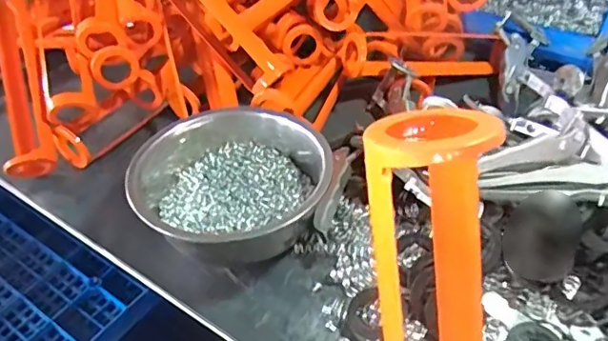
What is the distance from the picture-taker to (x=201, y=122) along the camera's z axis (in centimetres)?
55.1

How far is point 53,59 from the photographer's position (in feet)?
2.605

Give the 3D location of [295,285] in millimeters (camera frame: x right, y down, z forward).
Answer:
(-7, 104, 480)

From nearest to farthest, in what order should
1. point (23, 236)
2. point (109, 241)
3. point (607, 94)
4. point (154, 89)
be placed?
point (109, 241)
point (607, 94)
point (154, 89)
point (23, 236)

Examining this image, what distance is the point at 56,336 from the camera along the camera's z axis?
2.199 ft

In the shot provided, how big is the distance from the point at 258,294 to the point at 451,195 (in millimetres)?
274

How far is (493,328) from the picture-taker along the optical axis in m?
0.432

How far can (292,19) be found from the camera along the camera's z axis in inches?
26.13

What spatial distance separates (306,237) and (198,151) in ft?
0.509

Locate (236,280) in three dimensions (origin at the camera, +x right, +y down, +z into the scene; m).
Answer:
(-0.061, 0.100, 0.483)

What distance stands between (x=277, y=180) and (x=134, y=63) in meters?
0.235

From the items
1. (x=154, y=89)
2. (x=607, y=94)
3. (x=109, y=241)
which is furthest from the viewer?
(x=154, y=89)

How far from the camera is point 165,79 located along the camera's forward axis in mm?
644

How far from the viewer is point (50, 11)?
2.280ft

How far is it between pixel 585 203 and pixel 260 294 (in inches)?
11.22

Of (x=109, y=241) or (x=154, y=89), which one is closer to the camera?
(x=109, y=241)

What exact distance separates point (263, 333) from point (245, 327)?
17 mm

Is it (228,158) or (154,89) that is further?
(154,89)

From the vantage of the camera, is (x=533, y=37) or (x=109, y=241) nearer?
(x=109, y=241)

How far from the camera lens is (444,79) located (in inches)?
27.58

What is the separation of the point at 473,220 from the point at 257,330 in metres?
0.259

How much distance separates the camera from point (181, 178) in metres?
0.551

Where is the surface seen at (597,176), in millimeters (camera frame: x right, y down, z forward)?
(246, 5, 445)
